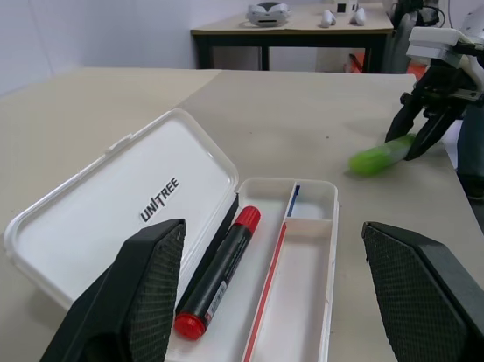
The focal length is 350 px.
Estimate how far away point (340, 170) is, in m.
0.35
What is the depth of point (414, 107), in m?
0.38
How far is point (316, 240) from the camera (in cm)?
26.1
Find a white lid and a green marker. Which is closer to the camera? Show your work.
White lid: at (68, 237), depth: about 16.8 cm
Green marker: at (373, 160), depth: about 33.9 cm
Compare the depths: 16.8 < 33.9
Closer to the camera: white lid
